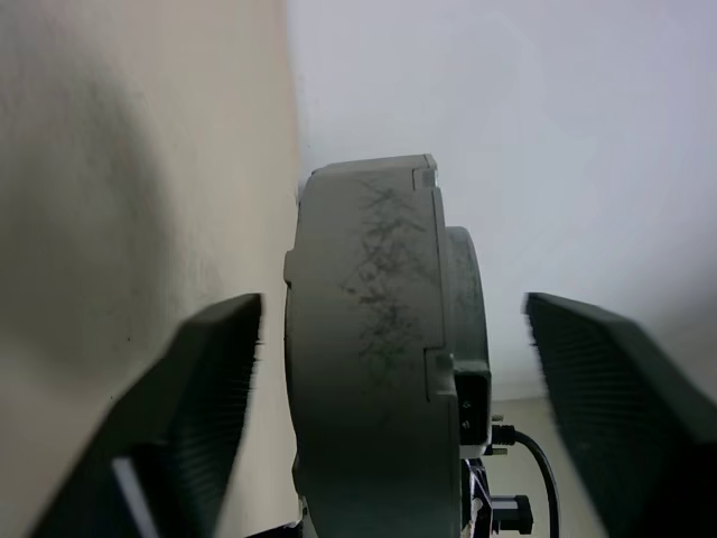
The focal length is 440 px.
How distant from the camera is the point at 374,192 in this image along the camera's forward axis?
9.6 cm

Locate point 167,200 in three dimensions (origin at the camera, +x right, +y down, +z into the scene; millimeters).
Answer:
(-88, -34, 202)

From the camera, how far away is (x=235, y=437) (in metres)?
0.090

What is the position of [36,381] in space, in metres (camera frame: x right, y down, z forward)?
(-0.084, 0.028, 0.114)

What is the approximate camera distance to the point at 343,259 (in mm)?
88

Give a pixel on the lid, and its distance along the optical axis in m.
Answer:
[468, 303], 0.088 m

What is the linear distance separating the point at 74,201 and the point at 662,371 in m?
0.154

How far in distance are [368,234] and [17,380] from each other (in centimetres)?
9.4

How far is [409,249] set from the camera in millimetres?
85

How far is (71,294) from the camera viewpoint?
13.0cm

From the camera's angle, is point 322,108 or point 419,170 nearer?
point 419,170

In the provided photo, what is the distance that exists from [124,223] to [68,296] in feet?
0.140

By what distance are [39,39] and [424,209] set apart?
11.9 cm

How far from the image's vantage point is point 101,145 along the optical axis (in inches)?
5.91

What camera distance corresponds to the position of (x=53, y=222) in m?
0.123

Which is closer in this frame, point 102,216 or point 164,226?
point 102,216

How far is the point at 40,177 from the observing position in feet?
0.390

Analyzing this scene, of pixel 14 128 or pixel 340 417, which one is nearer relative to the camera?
pixel 340 417
